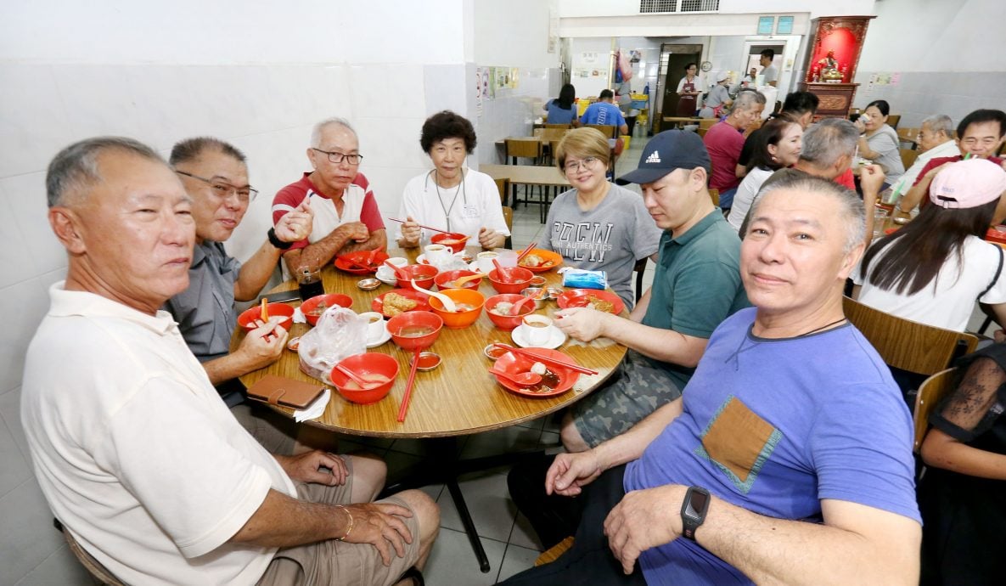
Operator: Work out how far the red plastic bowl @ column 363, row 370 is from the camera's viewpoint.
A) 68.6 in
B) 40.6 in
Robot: B) 40.6 in
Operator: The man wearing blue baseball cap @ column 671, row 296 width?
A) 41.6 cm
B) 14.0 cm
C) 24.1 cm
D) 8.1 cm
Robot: A) 41.6 cm
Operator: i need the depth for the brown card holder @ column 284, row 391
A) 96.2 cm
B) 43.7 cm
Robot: A) 96.2 cm
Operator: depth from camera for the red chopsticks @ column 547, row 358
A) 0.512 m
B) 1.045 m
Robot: B) 1.045 m
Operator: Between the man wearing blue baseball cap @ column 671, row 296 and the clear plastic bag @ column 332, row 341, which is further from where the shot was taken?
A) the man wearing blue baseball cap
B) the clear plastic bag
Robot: A) the man wearing blue baseball cap
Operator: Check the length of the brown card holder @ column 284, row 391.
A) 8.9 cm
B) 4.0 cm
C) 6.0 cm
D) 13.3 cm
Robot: D) 13.3 cm
